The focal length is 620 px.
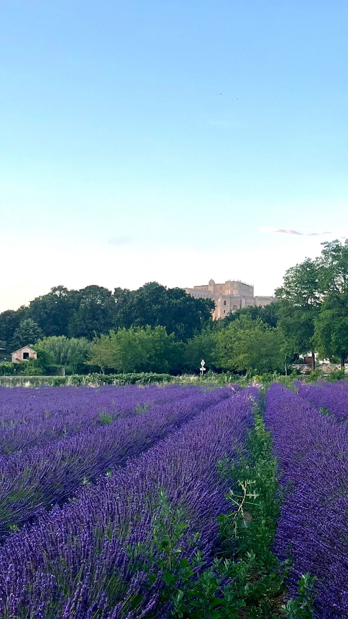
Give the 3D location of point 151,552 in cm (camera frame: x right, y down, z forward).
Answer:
(-9, 103, 258)

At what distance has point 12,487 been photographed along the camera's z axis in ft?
14.6

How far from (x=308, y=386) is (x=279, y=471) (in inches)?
648

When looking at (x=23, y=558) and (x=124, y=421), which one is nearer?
(x=23, y=558)

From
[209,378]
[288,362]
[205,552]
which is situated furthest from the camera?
[288,362]

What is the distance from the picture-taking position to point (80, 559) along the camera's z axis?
2.42m

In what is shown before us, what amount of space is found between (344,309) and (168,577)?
129ft

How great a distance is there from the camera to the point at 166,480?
3911mm

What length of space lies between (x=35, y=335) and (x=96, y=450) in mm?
66399

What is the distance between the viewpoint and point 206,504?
3.74 metres

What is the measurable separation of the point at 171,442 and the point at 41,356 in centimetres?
4724

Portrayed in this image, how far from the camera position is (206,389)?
21654 mm

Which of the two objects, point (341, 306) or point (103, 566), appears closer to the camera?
point (103, 566)

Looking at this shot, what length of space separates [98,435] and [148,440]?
3.01ft

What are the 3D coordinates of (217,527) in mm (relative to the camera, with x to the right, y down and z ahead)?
(260, 1317, 3665)

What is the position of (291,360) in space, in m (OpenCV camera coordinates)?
(12.22, 5.38, 63.57)

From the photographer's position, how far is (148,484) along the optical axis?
12.5 ft

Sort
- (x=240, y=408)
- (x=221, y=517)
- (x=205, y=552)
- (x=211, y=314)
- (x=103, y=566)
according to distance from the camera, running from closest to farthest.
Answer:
1. (x=103, y=566)
2. (x=205, y=552)
3. (x=221, y=517)
4. (x=240, y=408)
5. (x=211, y=314)

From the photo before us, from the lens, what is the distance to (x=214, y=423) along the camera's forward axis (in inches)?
312

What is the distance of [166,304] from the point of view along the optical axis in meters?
66.4

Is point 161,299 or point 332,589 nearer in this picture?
point 332,589

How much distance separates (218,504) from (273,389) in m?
17.9

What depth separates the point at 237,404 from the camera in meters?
12.0
